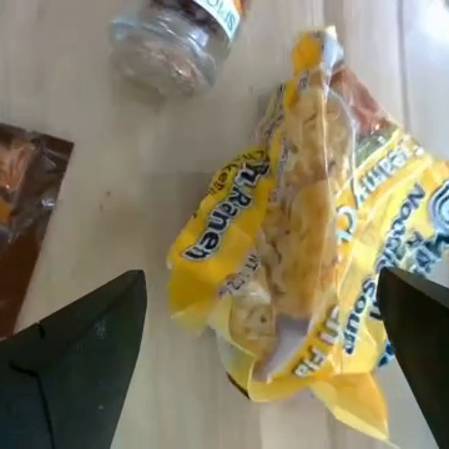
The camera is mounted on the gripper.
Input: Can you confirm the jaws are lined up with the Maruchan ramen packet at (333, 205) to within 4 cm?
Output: yes
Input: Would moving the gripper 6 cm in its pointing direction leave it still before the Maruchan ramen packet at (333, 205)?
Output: no
